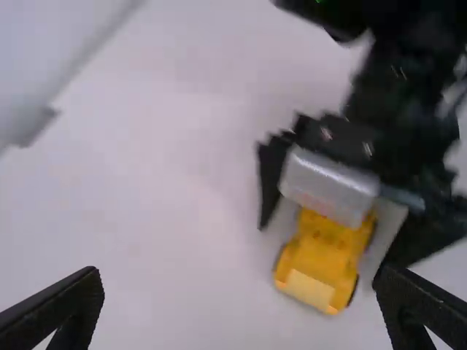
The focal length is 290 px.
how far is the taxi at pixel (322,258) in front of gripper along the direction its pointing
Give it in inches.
3.7 in
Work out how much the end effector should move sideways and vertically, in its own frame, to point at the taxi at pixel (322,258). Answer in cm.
6.1 cm right / 7.5 cm down
